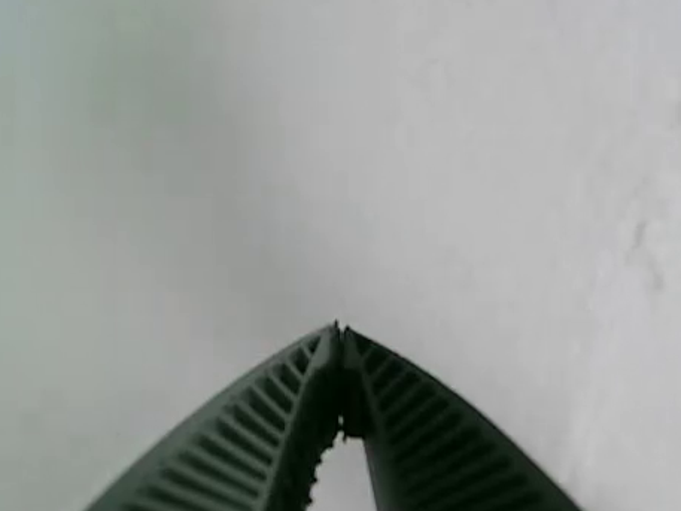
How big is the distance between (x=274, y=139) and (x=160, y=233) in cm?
7.4

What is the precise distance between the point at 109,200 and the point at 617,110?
0.241m

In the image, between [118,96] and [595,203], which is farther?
[118,96]

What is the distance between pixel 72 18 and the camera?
0.343 meters

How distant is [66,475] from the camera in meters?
0.353

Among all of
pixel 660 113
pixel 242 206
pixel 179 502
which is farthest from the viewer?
pixel 242 206

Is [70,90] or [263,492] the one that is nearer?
[263,492]

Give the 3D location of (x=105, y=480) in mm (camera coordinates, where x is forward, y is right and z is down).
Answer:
(346, -115, 110)

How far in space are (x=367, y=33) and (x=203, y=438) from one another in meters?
0.236

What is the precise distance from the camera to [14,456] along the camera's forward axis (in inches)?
14.26

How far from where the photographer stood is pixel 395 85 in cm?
29.5

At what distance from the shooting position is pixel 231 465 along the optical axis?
95 mm

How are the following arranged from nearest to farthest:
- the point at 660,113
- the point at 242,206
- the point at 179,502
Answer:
the point at 179,502
the point at 660,113
the point at 242,206

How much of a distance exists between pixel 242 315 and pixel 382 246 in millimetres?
75

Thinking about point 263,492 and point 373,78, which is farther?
point 373,78

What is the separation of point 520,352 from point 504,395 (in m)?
0.020

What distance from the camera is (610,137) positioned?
10.55 inches

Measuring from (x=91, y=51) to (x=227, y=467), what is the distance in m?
0.299

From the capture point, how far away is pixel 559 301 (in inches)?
10.90

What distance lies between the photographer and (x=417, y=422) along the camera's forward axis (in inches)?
4.04

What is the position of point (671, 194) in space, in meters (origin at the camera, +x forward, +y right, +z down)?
(0.262, 0.132, -0.024)

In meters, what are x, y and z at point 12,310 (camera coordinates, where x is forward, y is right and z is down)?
(0.361, -0.168, 0.028)

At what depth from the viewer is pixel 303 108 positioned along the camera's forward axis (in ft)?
1.011
